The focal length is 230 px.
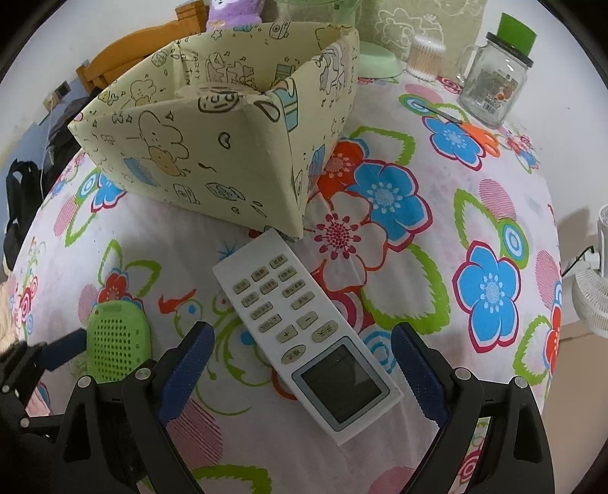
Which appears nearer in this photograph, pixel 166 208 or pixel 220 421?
pixel 220 421

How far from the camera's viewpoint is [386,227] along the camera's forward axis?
0.507 ft

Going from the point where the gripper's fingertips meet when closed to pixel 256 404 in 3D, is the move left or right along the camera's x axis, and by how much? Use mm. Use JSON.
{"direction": "left", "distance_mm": 28}

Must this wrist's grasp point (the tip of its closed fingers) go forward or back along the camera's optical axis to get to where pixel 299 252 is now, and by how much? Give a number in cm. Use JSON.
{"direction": "forward", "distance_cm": 2.1}

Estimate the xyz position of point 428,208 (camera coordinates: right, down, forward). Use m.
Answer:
(0.098, -0.040, 0.160)

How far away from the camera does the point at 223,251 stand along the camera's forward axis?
0.151 metres

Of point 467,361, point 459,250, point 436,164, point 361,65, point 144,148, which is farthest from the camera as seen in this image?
point 361,65

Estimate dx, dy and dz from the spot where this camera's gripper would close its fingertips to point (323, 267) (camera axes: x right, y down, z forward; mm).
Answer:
(12, -32, 17)

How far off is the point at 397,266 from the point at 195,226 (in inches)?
5.69

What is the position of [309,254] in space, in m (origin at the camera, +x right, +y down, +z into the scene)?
(0.004, -0.004, 0.149)

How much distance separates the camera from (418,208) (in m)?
0.160

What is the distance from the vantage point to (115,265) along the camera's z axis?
0.494 feet

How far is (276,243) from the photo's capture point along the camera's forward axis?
0.431 feet

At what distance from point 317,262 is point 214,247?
7.1 centimetres

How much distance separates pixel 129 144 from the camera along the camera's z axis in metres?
0.091

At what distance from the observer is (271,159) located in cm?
8.1

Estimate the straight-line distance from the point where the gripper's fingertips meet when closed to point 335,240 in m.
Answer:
0.058

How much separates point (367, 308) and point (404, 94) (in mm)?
279

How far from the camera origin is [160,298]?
14.0 centimetres

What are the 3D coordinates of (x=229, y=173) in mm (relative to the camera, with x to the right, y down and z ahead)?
(-31, -37, 92)

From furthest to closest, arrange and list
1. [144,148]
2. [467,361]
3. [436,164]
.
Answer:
[436,164]
[467,361]
[144,148]

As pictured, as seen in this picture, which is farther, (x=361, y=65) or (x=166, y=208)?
(x=361, y=65)

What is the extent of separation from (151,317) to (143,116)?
127 mm

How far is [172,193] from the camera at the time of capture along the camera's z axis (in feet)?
0.446

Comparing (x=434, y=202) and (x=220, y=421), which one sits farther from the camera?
(x=434, y=202)

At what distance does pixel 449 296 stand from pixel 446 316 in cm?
1.4

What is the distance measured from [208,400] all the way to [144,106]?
0.161m
